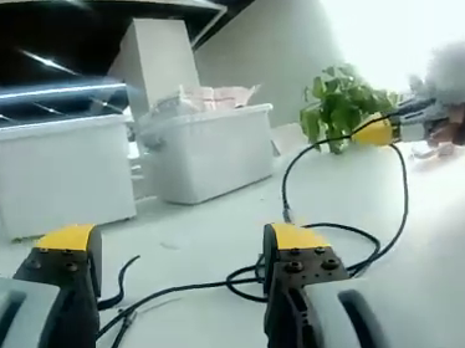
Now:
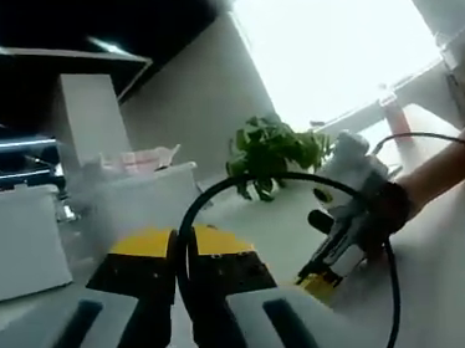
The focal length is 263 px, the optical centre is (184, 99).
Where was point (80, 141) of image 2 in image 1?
[151, 84]
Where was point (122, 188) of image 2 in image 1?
[197, 124]
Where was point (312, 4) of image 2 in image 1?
out of view
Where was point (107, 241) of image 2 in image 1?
[176, 178]
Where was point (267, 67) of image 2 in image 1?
[342, 22]
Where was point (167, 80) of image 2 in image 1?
[240, 28]
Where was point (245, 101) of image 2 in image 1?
[320, 54]
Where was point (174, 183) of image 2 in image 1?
[249, 123]
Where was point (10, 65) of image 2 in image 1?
[79, 10]
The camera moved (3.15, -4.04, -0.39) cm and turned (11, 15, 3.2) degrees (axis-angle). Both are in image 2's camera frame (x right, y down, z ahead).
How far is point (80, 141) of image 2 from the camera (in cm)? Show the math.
Match in image 1: (151, 84)
Lens distortion: too large to triangulate
Estimated depth ≈ 270.9 cm
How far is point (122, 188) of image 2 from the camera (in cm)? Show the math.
Match in image 1: (197, 124)
Lens distortion: too large to triangulate
Estimated depth ≈ 66.7 cm
